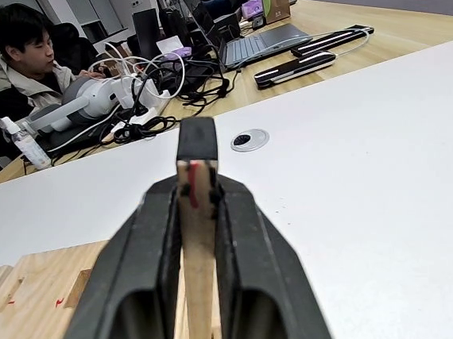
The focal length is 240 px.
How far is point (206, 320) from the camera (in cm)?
10.9
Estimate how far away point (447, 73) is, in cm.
31.9
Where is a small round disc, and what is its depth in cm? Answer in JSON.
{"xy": [250, 140], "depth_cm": 36.2}
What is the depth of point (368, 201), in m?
0.216
